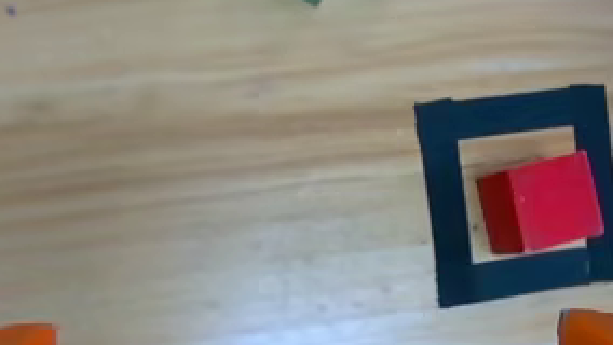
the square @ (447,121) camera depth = 425 mm.
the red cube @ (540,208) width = 52 mm.
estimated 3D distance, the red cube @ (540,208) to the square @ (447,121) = 68 mm.
